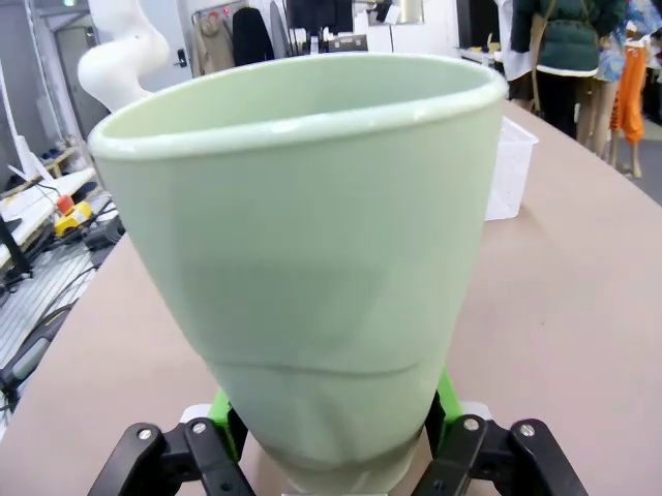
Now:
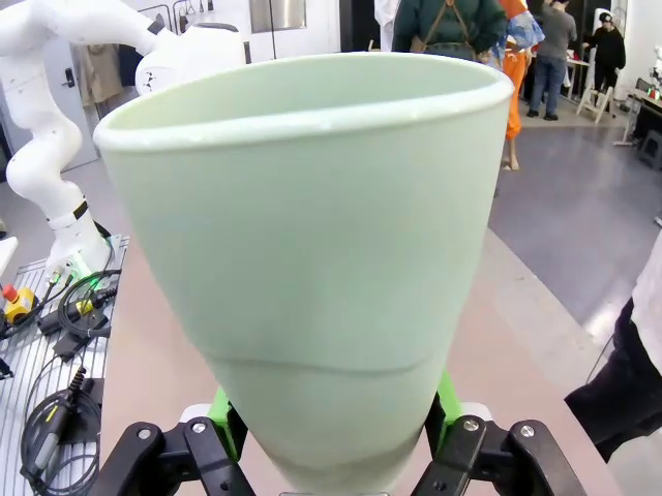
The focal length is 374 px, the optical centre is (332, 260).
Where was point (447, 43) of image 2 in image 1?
[568, 21]
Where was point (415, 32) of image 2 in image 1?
[534, 8]
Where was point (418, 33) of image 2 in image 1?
[538, 9]
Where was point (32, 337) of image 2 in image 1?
[77, 253]
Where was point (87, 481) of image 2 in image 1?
hidden
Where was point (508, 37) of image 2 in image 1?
[627, 23]
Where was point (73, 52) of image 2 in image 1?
[186, 35]
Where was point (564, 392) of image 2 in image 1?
out of view
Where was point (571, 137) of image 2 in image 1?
out of view
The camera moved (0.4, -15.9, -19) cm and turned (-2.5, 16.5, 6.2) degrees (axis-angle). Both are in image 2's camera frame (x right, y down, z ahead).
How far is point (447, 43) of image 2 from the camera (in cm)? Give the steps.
In image 1: (568, 21)
Lens distortion: too large to triangulate
Depth by eye ≈ 157.4 cm
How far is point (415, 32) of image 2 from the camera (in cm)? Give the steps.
In image 1: (534, 8)
Lens distortion: too large to triangulate
Depth by eye ≈ 158.3 cm
